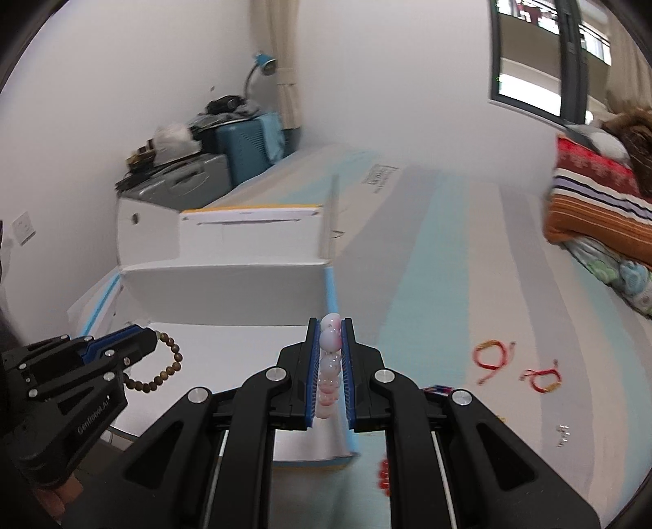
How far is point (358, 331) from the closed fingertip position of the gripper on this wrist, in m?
0.264

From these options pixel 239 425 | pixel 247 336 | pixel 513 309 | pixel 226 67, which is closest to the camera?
pixel 239 425

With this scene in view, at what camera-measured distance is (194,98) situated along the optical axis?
0.858 m

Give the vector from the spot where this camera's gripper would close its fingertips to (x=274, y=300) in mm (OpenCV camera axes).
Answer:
(-85, 15, 221)

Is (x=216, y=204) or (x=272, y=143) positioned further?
(x=272, y=143)

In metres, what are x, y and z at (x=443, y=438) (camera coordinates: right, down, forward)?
(0.032, 0.050, 0.055)

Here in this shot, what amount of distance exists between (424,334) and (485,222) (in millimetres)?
564

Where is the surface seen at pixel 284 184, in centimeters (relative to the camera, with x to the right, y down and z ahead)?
(-18.2, -30.5, 90.3)

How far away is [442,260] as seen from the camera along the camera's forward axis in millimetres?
550

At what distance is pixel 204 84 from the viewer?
0.870 m

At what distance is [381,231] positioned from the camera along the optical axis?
654 mm

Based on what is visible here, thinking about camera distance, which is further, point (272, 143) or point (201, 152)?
point (272, 143)

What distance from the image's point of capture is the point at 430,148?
3.421 ft

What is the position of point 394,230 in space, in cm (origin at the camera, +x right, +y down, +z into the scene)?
(16.4, -9.2, 65.4)

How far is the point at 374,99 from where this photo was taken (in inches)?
40.02

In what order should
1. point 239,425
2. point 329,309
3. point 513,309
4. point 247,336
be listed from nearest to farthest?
point 239,425
point 329,309
point 247,336
point 513,309

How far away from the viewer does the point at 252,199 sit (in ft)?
2.626

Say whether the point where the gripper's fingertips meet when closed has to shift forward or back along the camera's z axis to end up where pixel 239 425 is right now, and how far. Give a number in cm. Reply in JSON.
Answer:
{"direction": "back", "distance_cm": 7.8}

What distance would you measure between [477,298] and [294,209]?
0.431 meters

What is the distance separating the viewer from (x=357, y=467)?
0.714ft

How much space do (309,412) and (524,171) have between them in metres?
1.317

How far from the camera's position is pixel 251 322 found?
1.226 ft

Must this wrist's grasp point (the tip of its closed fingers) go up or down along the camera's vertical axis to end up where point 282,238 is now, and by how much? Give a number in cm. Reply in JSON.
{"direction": "up", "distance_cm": 9.5}

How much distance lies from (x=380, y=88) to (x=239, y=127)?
679 millimetres

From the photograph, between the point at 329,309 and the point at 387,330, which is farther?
the point at 387,330

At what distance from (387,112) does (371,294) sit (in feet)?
3.270
